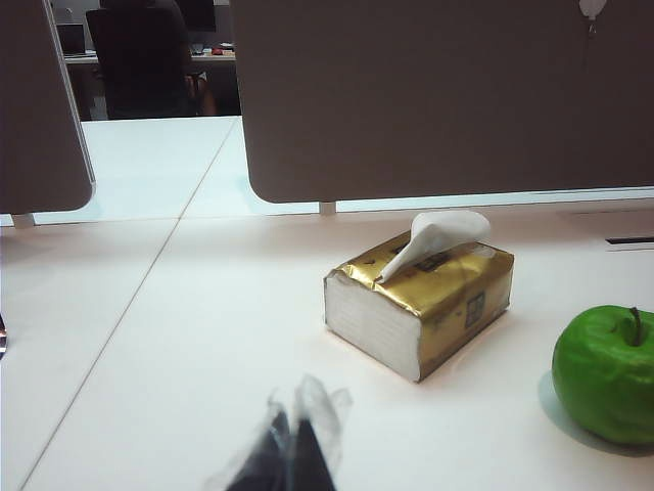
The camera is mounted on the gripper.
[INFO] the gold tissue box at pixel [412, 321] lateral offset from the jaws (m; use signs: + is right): 0.061
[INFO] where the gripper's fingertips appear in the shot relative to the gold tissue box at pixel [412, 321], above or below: below
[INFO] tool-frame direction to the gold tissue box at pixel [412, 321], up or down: down
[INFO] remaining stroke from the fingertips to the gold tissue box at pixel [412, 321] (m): 0.193
